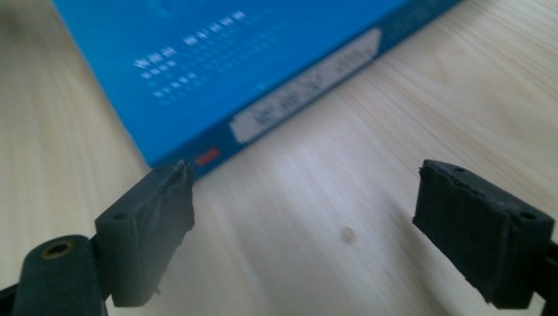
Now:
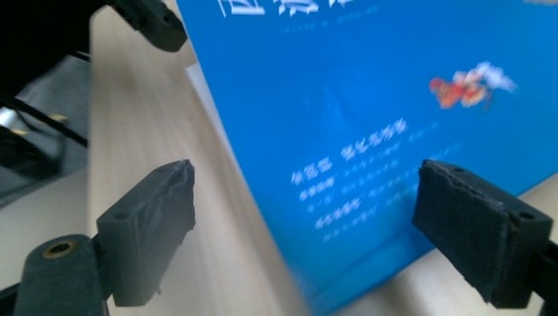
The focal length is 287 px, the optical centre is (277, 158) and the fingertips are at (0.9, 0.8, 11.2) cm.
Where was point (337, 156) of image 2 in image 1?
[180, 44]
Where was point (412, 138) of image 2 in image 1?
[250, 24]
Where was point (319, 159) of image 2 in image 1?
[160, 48]
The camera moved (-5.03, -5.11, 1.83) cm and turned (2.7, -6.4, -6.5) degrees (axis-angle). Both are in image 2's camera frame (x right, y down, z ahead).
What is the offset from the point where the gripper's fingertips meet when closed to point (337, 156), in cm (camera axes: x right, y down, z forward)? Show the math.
Same point in image 1: (180, 44)
Lens distortion: small
Corrected for the turn = (180, 44) rotated by (-2.7, 6.4, 6.5) degrees = (228, 54)
Shift in x = 228 - 337 = -109 px
Pixels from centre = 228 - 277 = -49 px
Depth = (focal length * move right - pixels from centre * move ahead) / shift = (287 * (-5.03) - (-49) * 1.83) / (-109) = (-1443.61 - (-89.67)) / (-109) = -1353.94 / (-109) = 12.4 cm
Right of the camera = (x - centre x) * depth / focal length = (337 - 277) * 12.4 / 287 = 2.6 cm
Down from the camera = (y - centre y) * depth / focal length = (156 - 158) * 12.4 / 287 = -0.1 cm
Offset = (right, down, depth) - fingertips = (2.6, -0.1, 12.4) - (0.9, 0.8, 11.2) = (1.7, -0.9, 1.2) cm
Between the fingers? maybe
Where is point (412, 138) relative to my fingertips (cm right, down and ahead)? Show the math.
Same point in image 1: (250, 24)
Lens distortion: small
Corrected for the turn = (250, 24) rotated by (-2.7, 6.4, 6.5) degrees = (297, 40)
Shift in x = 297 - 412 = -115 px
Pixels from centre = 297 - 277 = 20 px
Depth = (focal length * move right - pixels from centre * move ahead) / shift = (287 * (-5.03) - 20 * 1.83) / (-115) = (-1443.61 - 36.6) / (-115) = -1480.21 / (-115) = 12.9 cm
Right of the camera = (x - centre x) * depth / focal length = (412 - 277) * 12.9 / 287 = 6.1 cm
Down from the camera = (y - centre y) * depth / focal length = (138 - 158) * 12.9 / 287 = -0.9 cm
Offset = (right, down, depth) - fingertips = (6.1, -0.9, 12.9) - (0.9, 0.8, 11.2) = (5.2, -1.7, 1.7) cm
Between the fingers? no
